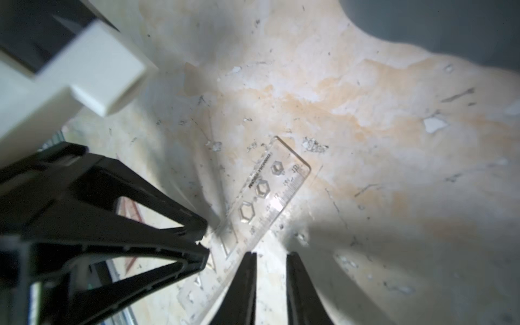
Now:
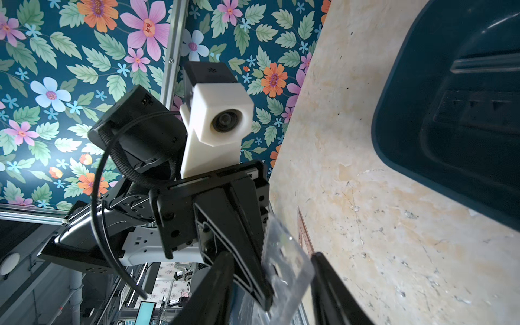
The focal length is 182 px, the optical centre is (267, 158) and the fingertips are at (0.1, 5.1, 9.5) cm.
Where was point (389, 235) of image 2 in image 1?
[274, 189]
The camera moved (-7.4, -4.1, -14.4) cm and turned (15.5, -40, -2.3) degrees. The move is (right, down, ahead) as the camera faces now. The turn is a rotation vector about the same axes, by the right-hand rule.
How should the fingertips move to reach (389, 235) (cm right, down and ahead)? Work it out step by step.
In image 1: (274, 189)
Lens distortion: small
Without the rotation = (274, 189) rotated by (-15.5, 40, 2.3) degrees = (441, 273)
Parallax in x = 441 − 389 = 52 px
Pixels from centre = 441 − 267 = 174 px
Depth = (focal length × move right − pixels from centre × move ahead) / parallax = (182 × (-7.4) − 174 × (-14.4)) / 52 = (-1346.8 − (-2505.6)) / 52 = 1158.8 / 52 = 22.3 cm
Right of the camera ≈ 15.0 cm
Down from the camera ≈ 8.8 cm
Offset = (right, down, depth) − fingertips = (15.0, 8.8, 22.3) − (0.1, 5.1, 9.5) = (14.9, 3.7, 12.8) cm
Between the fingers? no
